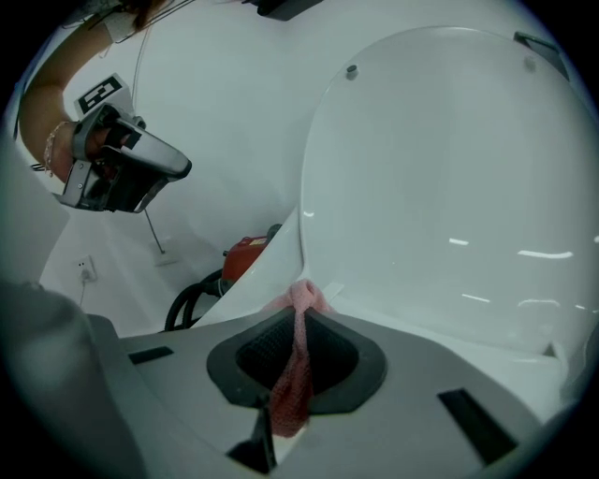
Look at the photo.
**what depth is the surface at 351,271 at
(Unit: millimeters)**
133

**Let me check the distance from the surface at 306,230 to the surface at 266,297. (Unit: millimeters)**
86

**Find the distance between the surface at 408,133 and the camera. (Unit: millimeters)**
97

**how far between the surface at 408,133 and the surface at 232,280
(Unit: millimeters)**
425

**What's the spatial distance between the surface at 354,198 and the surface at 351,271? (Unit: millimeters)**
72

**Say the depth of the surface at 266,297. (Unit: millimeters)**
144

**Does the gap between the lens and the surface at 260,263 exceed 400 millimetres? (Y/N)**
N

